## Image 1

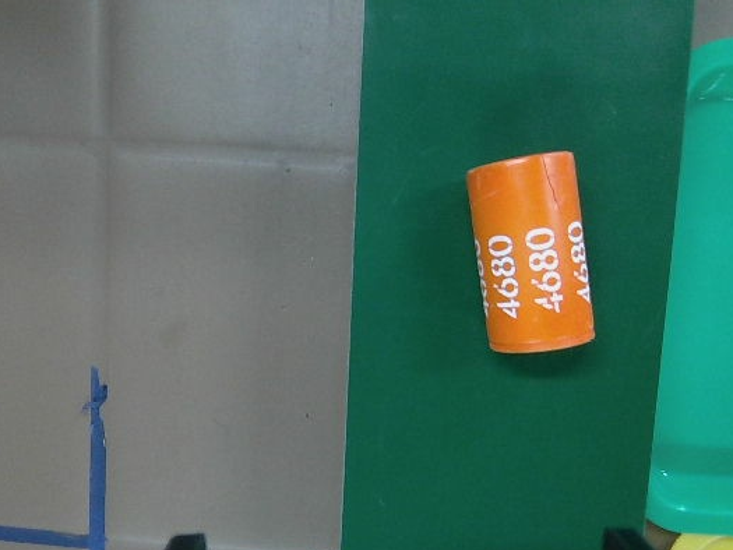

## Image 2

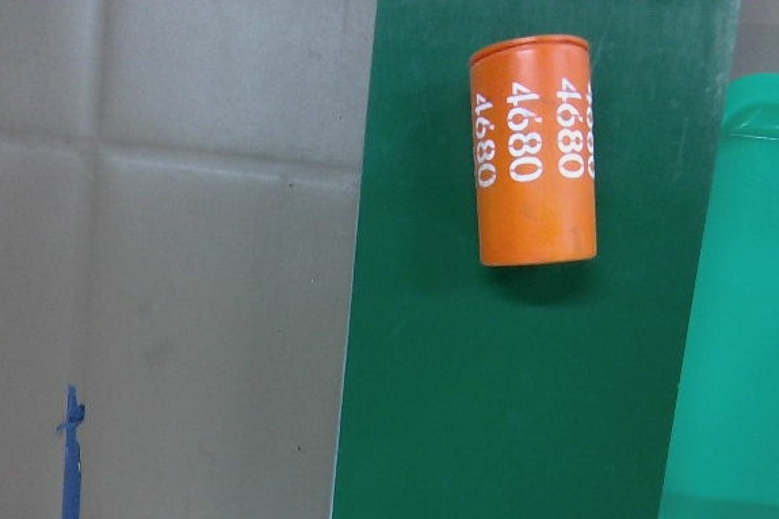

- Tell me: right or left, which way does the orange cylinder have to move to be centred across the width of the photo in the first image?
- left
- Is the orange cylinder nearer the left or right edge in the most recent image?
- right
